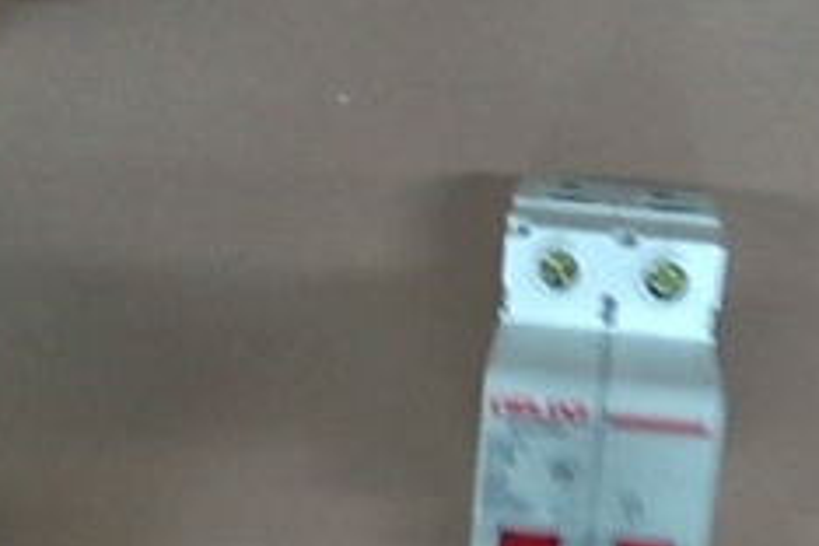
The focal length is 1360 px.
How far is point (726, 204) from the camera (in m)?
0.261
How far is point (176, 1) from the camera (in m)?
0.258
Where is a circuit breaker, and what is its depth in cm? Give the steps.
Location: (596, 428)
Endpoints: (482, 416), (722, 443)
Apparent size = √((722 − 482)² + (443 − 416)²) = 242 px
True size ≈ 3.6 cm
Depth = focal length × true size ÷ apparent size = 1360 × 3.6 ÷ 242 = 20.2 cm
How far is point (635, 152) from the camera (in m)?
0.260
